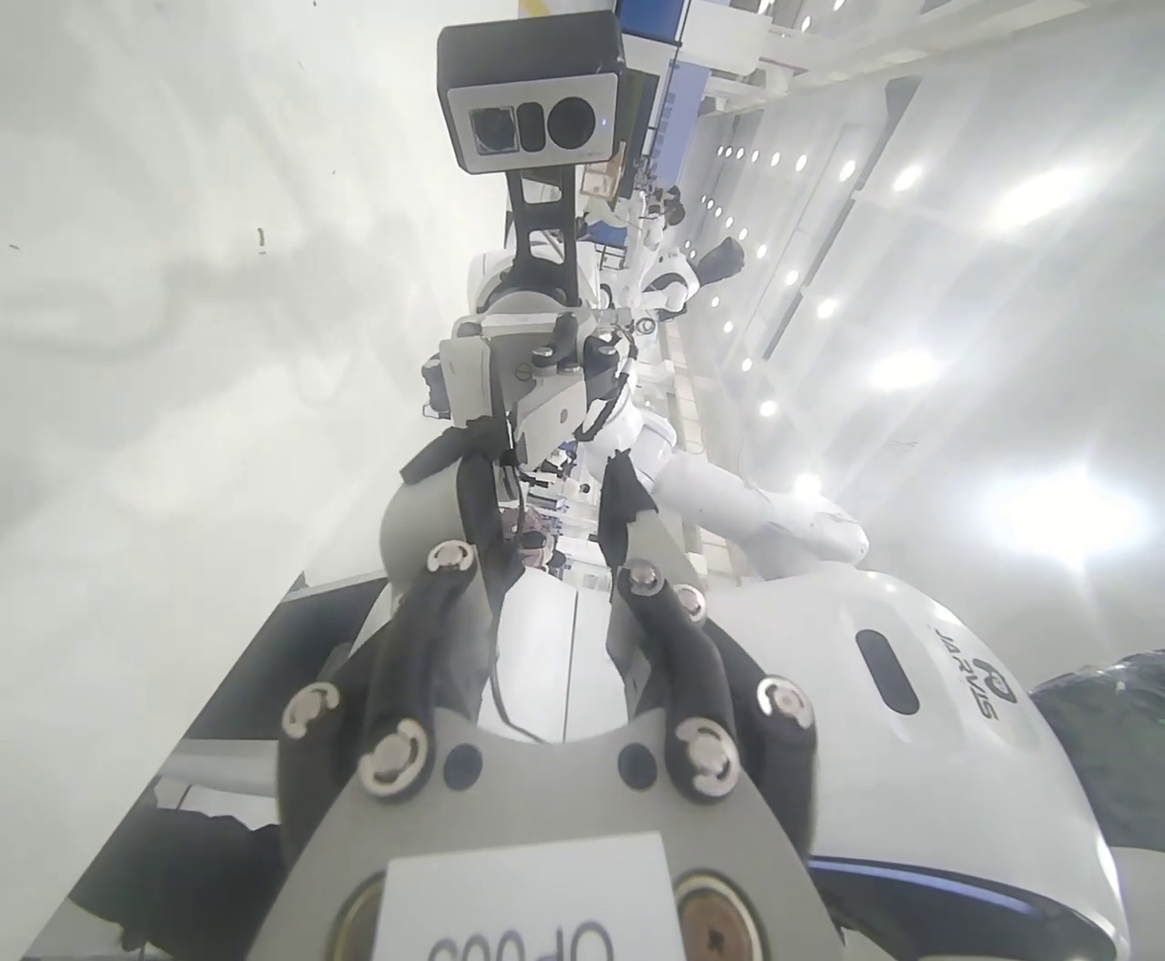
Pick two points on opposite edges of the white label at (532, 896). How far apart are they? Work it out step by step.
Actual size ≈ 3.2 cm
Opposite edges: (383, 896), (672, 896)
Size in pixels = 672 − 383 = 289 px
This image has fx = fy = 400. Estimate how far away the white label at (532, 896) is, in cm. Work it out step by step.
Depth = focal length × actual size ÷ size in pixels = 400 × 3.2 ÷ 289 = 4.4 cm
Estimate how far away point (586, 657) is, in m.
0.37
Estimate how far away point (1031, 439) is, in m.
3.47
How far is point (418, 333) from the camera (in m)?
0.41
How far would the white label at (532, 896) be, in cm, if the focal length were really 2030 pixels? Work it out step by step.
Depth = focal length × actual size ÷ size in pixels = 2030 × 3.2 ÷ 289 = 22.5 cm
